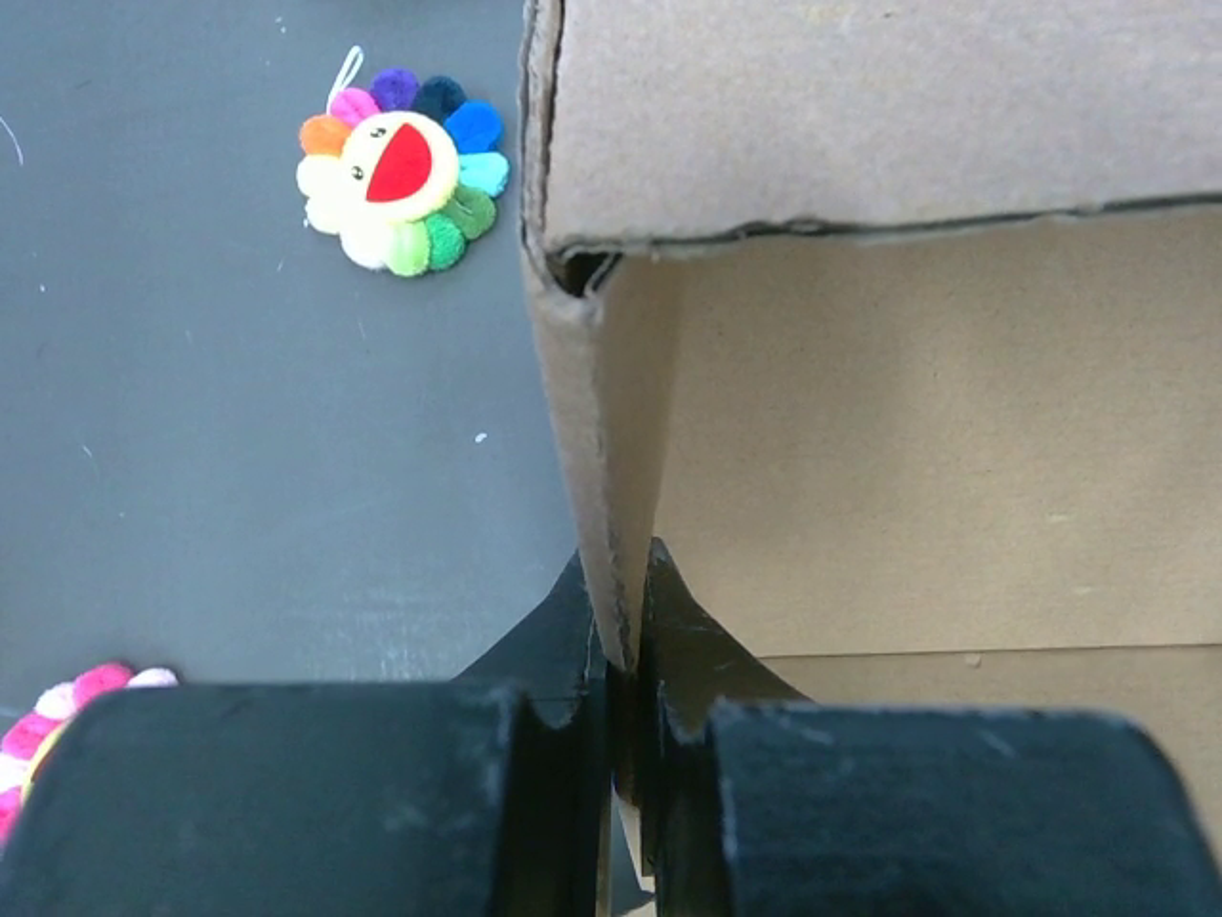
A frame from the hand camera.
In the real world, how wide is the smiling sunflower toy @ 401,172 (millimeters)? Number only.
69
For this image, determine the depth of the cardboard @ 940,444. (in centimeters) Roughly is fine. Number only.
17
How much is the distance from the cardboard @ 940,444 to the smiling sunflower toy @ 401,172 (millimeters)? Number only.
190
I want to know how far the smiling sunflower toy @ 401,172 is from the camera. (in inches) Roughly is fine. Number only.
10
